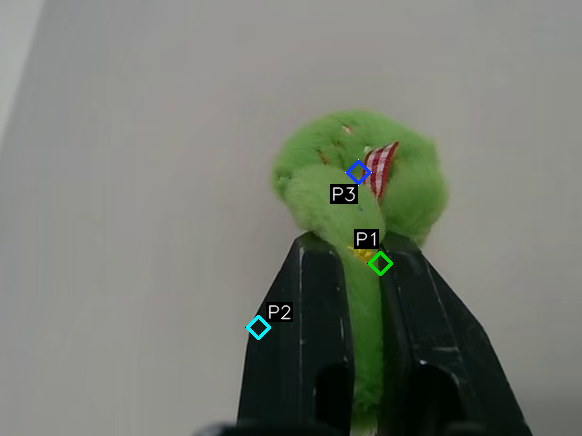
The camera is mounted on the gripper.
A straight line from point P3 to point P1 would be 0.03 metres long.
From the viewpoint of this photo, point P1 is 0.08 metres away.
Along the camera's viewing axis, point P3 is 0.10 metres out.
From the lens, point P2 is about 0.07 metres away.
